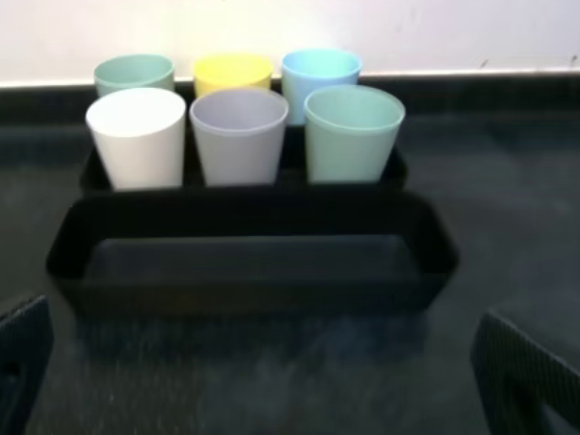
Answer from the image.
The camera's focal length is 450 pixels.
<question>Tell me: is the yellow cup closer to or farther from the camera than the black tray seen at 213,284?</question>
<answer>Farther</answer>
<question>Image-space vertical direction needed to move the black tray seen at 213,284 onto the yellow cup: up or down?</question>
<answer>Up</answer>
